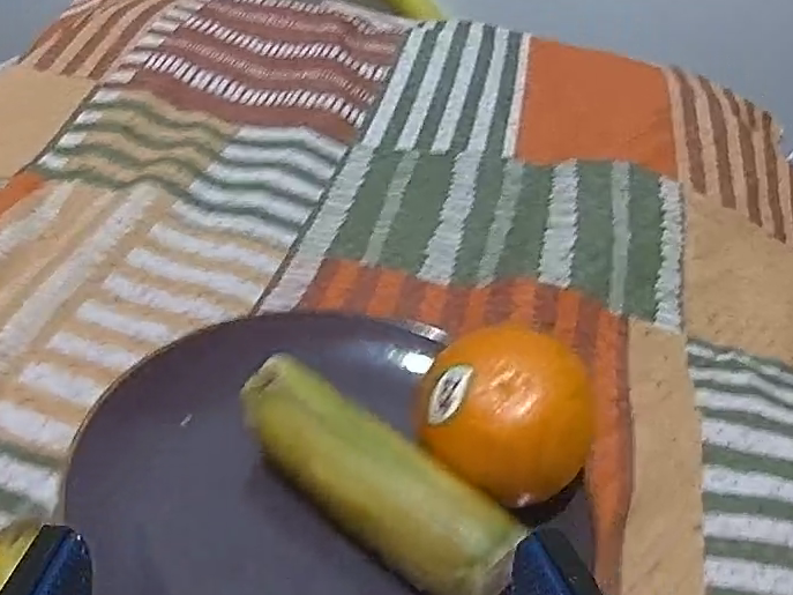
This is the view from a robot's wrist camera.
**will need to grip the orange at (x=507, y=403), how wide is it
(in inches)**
2.5

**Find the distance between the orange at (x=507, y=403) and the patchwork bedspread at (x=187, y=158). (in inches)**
11.1

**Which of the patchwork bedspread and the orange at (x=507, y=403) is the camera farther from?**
patchwork bedspread

